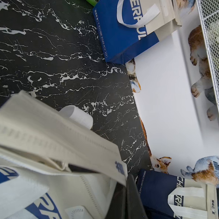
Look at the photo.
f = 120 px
what is distance between the surface at (143, 69) and the surface at (150, 150)
Give it in centimeters.

38.2cm

How far is the surface at (61, 25) from where the picture was taken? Give it in centimeters.

39.9cm

Let me know the depth of the surface at (10, 79). Give it in centimeters.

30.1cm

Which is further off, the surface at (150, 150) or the surface at (199, 68)?

the surface at (150, 150)

Depth of the surface at (199, 198) from the viewer? Give it in centimeters.

34.6cm

